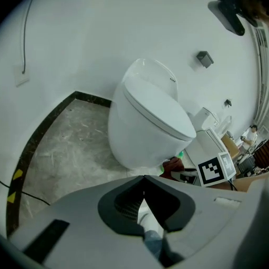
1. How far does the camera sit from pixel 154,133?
Depth: 20.5 centimeters.
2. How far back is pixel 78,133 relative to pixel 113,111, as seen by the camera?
Roughly 20.5 centimeters.
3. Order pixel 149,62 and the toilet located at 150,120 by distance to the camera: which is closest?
The toilet located at 150,120, I think.
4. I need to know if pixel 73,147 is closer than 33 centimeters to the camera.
no
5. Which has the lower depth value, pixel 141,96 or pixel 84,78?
Should be pixel 141,96.
